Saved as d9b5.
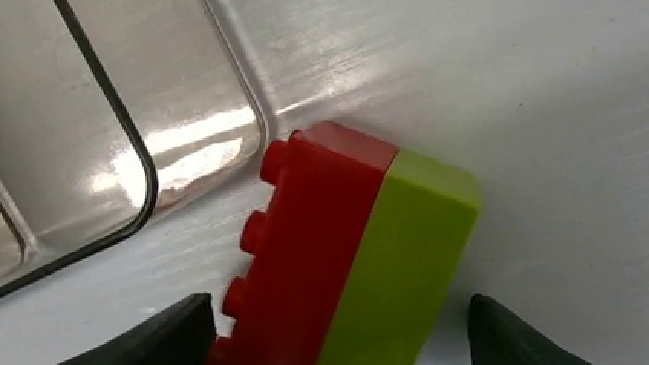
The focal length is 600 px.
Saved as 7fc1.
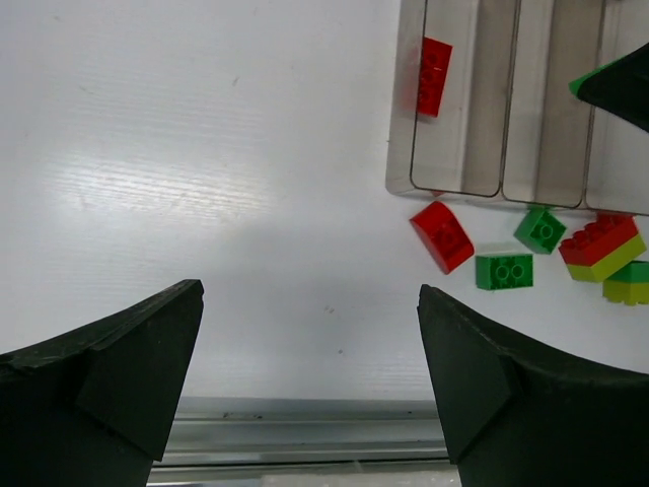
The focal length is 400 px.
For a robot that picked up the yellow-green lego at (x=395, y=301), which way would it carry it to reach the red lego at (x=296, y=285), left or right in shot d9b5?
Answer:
Left
